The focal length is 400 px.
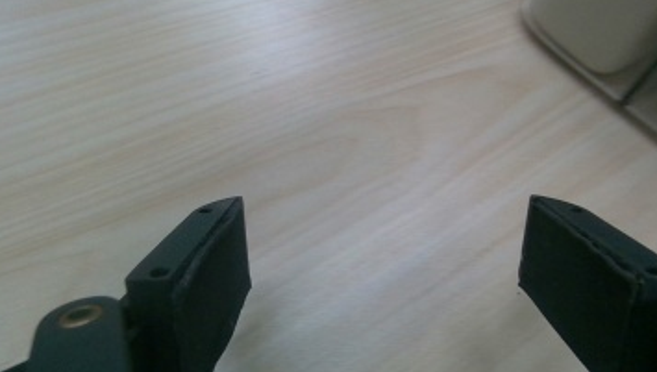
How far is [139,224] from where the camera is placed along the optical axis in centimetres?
13.4

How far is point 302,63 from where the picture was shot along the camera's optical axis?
0.581 feet

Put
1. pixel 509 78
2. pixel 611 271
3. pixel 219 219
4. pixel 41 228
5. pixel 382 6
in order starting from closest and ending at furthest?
pixel 611 271
pixel 219 219
pixel 41 228
pixel 509 78
pixel 382 6

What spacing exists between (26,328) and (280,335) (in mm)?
72

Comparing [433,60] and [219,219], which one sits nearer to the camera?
[219,219]

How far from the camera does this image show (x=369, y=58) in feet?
0.592

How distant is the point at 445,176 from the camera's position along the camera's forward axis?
0.484 ft

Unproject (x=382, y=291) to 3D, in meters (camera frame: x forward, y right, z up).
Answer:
(0.124, 0.017, -0.033)

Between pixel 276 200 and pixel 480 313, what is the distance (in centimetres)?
7.6

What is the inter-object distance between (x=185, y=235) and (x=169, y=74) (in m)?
0.115

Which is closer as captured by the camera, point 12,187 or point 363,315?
point 363,315

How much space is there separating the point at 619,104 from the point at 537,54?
0.042 meters

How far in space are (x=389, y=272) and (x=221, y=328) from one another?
6.2cm

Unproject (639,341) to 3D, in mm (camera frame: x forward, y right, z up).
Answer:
(57, 47, -23)

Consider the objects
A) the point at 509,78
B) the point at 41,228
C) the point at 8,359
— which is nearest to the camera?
the point at 8,359

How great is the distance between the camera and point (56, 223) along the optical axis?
13.4 cm

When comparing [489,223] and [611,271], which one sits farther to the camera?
[489,223]

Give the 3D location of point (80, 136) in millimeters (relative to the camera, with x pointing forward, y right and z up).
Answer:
(153, -92, 19)

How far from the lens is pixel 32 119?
15.7 centimetres

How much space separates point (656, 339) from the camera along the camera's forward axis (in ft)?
0.188

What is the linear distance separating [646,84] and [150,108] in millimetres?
208

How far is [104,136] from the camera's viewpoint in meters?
0.153

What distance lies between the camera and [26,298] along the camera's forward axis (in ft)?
0.397
